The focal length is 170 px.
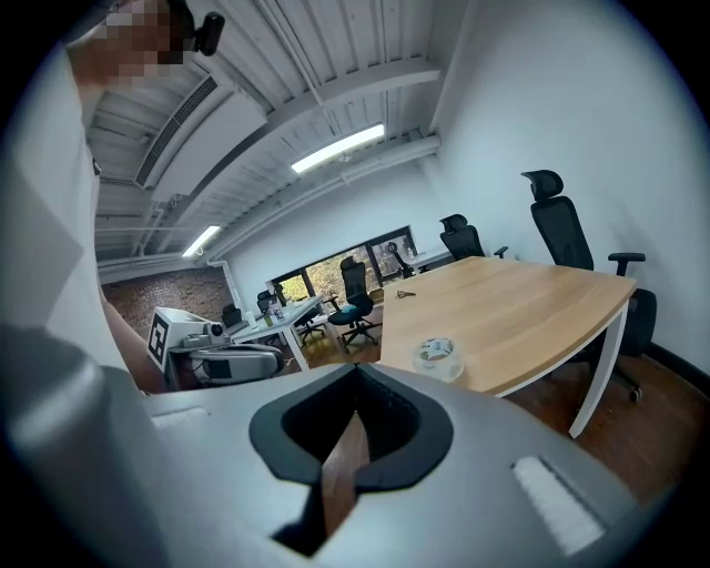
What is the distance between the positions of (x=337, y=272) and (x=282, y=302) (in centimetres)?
153.8

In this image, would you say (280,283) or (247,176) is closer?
(247,176)

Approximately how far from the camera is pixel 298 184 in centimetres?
277.6

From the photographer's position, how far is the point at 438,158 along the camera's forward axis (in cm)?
210.7

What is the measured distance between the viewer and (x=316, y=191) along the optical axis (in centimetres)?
249.6

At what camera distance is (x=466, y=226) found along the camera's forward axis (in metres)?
1.414

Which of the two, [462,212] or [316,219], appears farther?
[316,219]

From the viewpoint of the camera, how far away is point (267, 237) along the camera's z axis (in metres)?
3.371

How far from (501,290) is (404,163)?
310.3 centimetres

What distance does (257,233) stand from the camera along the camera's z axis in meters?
3.378

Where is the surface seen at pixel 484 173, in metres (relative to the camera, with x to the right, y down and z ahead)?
(1.371, -1.234, 1.380)

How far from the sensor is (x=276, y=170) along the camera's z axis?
221.8 centimetres

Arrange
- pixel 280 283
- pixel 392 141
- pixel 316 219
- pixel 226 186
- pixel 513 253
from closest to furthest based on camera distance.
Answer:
pixel 513 253 → pixel 226 186 → pixel 392 141 → pixel 316 219 → pixel 280 283

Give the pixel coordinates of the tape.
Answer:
[438,356]

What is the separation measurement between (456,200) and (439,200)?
280 mm

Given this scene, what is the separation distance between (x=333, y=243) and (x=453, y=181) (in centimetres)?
232.5

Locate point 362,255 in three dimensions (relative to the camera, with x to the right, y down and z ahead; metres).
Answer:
(0.077, -0.622, 3.344)

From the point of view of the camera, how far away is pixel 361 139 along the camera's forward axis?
1498 mm
